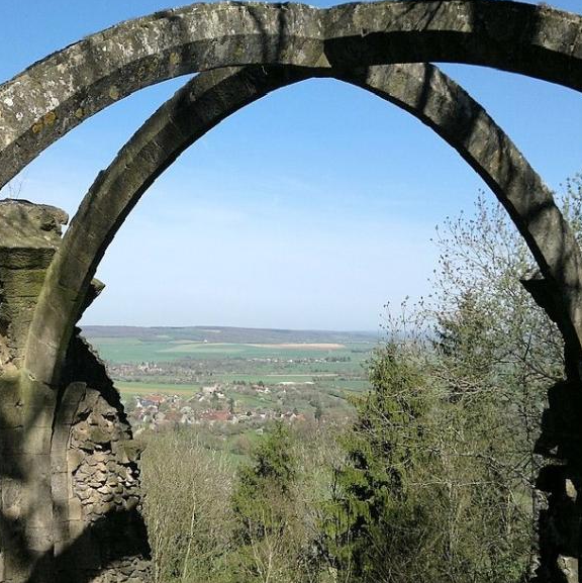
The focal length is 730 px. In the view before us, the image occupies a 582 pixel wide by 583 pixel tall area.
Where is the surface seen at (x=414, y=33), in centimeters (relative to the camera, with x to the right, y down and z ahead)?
(59, -123, 349)

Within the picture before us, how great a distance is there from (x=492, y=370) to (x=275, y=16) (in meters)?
10.8

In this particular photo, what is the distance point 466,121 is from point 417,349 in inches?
422

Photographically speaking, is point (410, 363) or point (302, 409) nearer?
point (410, 363)

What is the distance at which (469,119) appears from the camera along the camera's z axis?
14.8 feet

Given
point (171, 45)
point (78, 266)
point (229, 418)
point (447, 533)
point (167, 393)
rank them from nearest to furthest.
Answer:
point (171, 45), point (78, 266), point (447, 533), point (229, 418), point (167, 393)

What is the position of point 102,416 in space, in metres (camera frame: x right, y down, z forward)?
(-1.72, 1.15, 6.70)

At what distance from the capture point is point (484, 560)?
12.7 metres

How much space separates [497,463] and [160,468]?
10375mm

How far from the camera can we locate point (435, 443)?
13.0 m

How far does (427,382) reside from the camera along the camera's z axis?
41.6ft

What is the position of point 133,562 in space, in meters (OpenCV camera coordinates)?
(-1.51, 2.61, 7.03)

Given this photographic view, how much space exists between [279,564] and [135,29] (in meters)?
14.1

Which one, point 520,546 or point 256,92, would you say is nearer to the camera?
point 256,92

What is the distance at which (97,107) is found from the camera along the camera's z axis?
9.82 feet

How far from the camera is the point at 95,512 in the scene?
664cm

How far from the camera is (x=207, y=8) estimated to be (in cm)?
323

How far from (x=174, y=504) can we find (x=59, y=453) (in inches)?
506

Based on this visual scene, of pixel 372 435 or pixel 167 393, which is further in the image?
pixel 167 393

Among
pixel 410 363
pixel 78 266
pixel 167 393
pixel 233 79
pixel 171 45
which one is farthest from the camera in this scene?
pixel 167 393

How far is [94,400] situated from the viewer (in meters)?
6.67

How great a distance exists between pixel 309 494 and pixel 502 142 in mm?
15808

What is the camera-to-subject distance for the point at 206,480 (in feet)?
69.7
